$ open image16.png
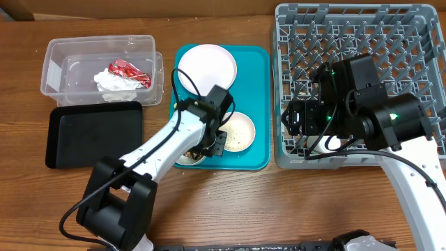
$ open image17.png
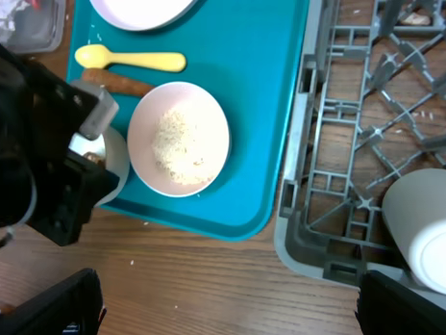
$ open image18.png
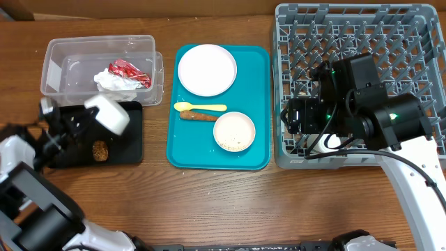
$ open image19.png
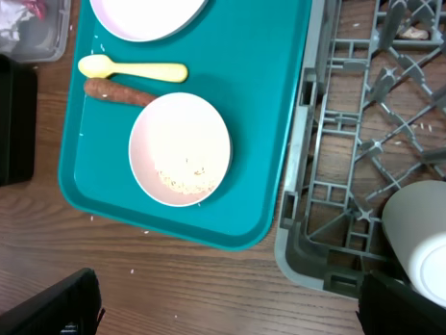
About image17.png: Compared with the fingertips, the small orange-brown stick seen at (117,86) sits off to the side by 0.139 meters left.
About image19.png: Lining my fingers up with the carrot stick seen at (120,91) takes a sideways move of 0.135 meters left.
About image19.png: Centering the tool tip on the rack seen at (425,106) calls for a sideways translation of 0.188 meters right.
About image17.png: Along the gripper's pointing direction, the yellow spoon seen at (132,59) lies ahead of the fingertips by 0.333 meters.
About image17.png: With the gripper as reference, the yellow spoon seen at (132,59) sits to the left.
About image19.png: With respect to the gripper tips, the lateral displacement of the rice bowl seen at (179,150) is 0.059 meters left.
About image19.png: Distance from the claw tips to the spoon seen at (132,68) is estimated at 0.357 meters.
